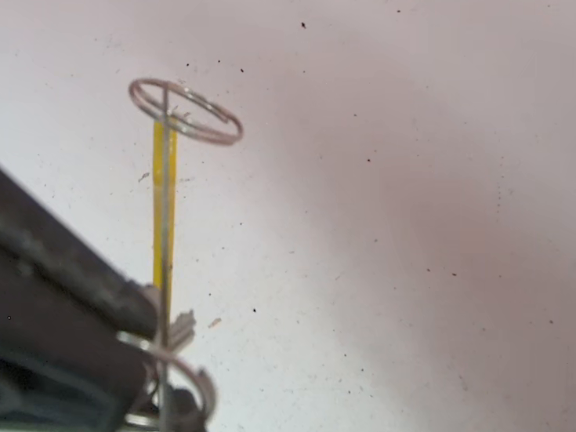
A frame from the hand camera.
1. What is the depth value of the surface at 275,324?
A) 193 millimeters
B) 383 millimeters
B
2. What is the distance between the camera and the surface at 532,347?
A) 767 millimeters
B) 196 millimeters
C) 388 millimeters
C
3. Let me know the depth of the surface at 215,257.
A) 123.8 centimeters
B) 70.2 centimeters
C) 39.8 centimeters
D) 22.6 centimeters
C
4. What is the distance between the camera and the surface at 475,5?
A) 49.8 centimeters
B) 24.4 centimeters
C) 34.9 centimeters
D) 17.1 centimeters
A
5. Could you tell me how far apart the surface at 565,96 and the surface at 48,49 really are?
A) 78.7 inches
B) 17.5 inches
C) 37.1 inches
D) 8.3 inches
B
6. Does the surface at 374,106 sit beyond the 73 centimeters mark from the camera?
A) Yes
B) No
B
